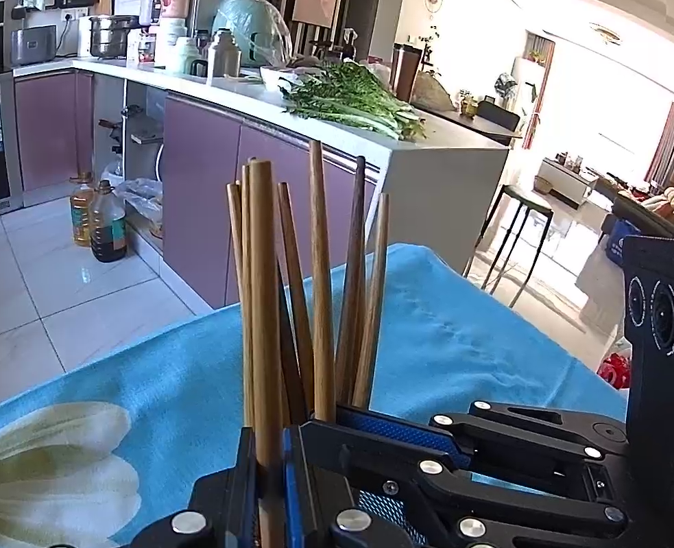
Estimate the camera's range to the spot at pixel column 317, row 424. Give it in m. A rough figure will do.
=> 0.13 m.
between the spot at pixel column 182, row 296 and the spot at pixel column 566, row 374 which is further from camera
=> The spot at pixel column 182, row 296.
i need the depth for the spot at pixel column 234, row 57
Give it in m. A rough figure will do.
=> 1.18 m.
